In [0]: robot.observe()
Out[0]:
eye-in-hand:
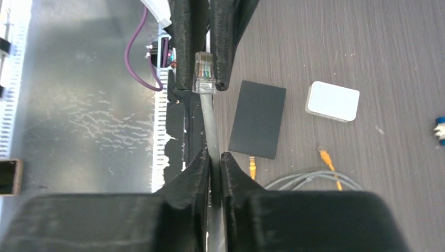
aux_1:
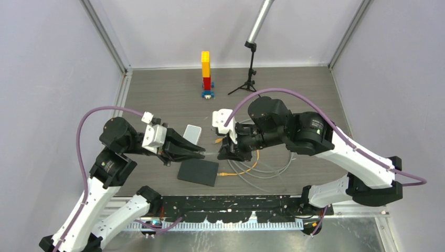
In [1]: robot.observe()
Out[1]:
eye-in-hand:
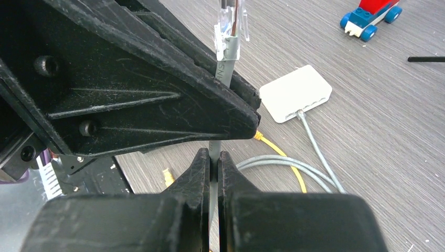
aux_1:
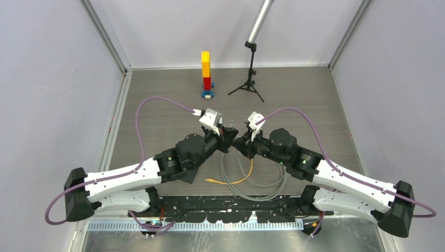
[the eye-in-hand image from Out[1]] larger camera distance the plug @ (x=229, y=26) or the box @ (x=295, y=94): the box
